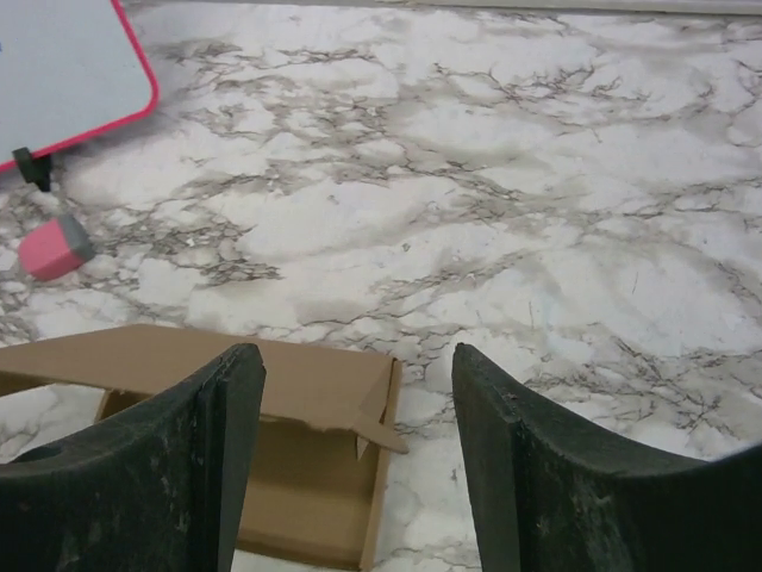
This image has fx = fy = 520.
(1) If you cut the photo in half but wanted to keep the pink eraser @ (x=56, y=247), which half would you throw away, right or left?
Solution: right
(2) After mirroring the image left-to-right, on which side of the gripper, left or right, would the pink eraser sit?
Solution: right
